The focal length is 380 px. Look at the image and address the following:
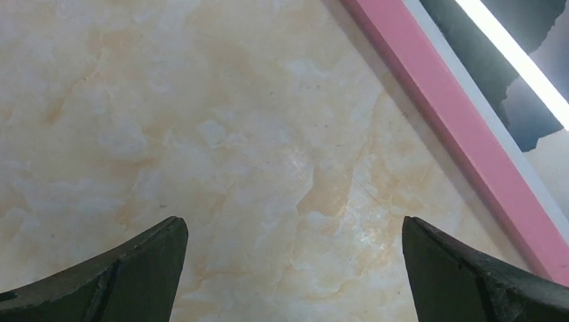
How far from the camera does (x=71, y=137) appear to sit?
0.739ft

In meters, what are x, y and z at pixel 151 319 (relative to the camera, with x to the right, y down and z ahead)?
(-0.040, 0.048, 0.113)

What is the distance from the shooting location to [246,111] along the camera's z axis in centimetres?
23.0

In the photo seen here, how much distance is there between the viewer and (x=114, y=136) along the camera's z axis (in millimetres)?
227

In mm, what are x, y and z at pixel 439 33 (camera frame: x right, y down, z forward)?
(93, -76, 226)

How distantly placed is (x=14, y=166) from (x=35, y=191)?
0.060 ft

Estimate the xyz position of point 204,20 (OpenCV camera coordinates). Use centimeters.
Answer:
(-4.7, -8.2, 22.6)

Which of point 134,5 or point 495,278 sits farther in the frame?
point 134,5

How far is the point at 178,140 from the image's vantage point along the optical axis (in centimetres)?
22.9

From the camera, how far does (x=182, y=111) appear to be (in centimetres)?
22.8

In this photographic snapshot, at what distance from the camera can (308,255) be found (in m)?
0.237

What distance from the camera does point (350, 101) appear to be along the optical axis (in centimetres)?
23.3

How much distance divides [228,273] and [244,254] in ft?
0.052

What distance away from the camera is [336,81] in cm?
23.2

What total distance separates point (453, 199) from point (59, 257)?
9.77 inches

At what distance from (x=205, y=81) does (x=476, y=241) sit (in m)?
0.200

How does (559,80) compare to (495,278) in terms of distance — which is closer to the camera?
(495,278)

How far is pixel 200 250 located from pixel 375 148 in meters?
0.126

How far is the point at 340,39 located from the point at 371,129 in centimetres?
5.8

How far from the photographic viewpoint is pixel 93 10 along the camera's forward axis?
8.74 inches

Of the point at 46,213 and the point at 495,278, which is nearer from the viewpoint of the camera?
the point at 495,278
